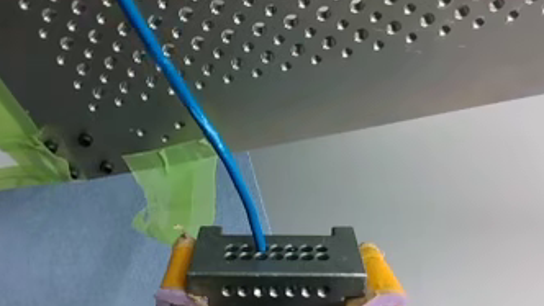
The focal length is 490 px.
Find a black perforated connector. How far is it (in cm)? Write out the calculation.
Position in the image: (274, 279)
Edges: (189, 267), (362, 267)
Apparent span = 362 − 189 = 173 px
Actual span ≈ 4.0 cm
Distance = focal length × actual span / apparent span = 490 × 4.0 / 173 = 11.3 cm
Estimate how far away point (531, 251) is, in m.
0.693
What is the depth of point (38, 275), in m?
0.563
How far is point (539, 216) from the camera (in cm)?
66.0
